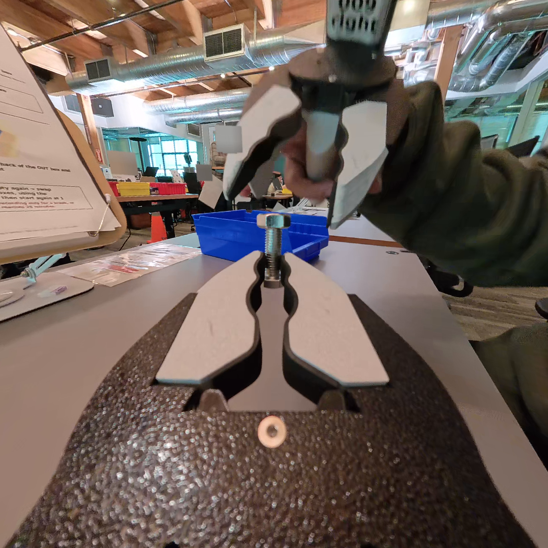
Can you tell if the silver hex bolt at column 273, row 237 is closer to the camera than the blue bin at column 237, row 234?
Yes.
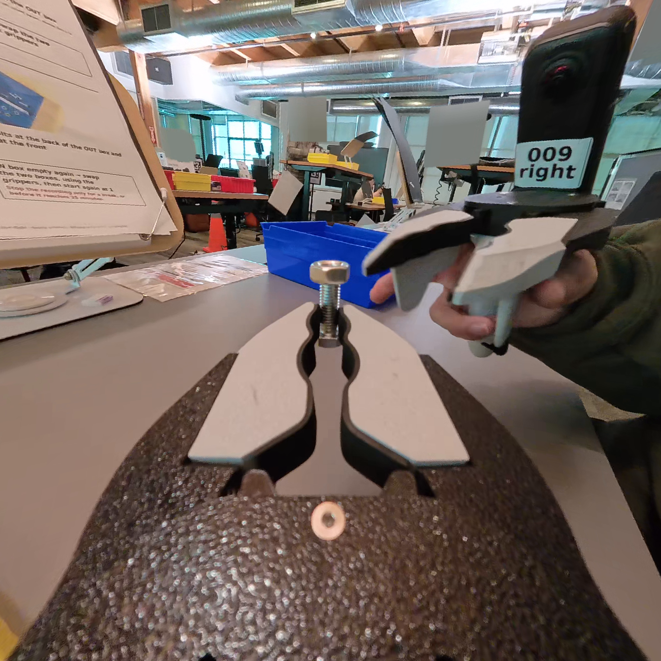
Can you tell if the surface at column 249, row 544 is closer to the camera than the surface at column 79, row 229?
Yes.
